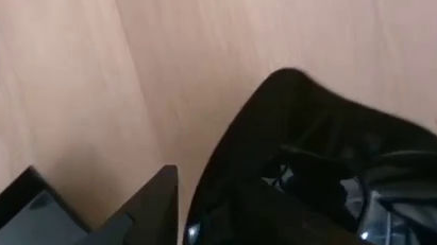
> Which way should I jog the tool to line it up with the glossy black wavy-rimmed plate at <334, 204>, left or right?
right
